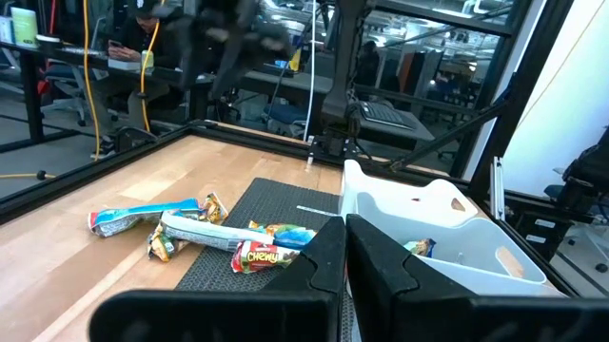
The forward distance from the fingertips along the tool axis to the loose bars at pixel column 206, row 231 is 23.0 cm.
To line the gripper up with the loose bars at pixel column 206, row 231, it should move 13.4 cm to the left and 13.7 cm down.
